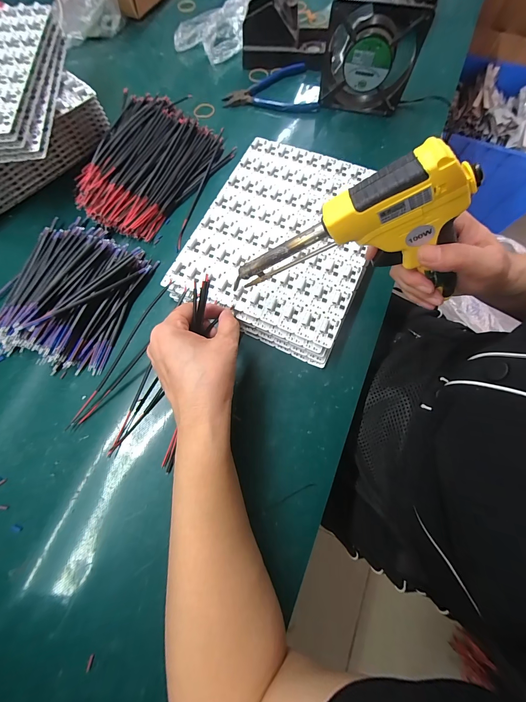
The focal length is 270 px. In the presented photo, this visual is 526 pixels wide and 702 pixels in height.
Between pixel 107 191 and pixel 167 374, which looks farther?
pixel 107 191

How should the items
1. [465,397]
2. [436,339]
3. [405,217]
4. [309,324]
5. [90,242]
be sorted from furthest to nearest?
[436,339]
[90,242]
[309,324]
[465,397]
[405,217]

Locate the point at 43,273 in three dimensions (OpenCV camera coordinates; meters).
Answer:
(-0.260, -0.094, 0.303)

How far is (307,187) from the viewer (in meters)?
0.319

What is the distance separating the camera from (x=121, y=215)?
12.84 inches

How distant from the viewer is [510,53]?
1.075 m

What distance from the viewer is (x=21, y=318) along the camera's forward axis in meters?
0.277

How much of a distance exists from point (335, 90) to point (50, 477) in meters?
0.622

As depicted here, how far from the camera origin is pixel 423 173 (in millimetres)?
152

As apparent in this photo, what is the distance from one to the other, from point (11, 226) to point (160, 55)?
0.429 metres

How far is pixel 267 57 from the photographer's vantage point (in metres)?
0.416

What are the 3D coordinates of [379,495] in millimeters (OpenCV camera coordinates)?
(136, 165, 330)

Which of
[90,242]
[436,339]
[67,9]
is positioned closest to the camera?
[90,242]

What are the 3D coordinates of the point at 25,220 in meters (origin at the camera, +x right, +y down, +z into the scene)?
(-0.340, -0.190, 0.360)

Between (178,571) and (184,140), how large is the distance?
480 mm

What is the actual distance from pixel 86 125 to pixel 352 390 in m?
0.514

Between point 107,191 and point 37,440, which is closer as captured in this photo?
point 37,440

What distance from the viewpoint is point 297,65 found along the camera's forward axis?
0.414 m

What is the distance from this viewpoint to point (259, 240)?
301 millimetres

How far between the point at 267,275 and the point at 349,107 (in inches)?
14.71

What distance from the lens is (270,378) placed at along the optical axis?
29.4cm

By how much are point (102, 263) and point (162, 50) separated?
494mm

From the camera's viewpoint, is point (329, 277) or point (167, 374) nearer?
point (167, 374)
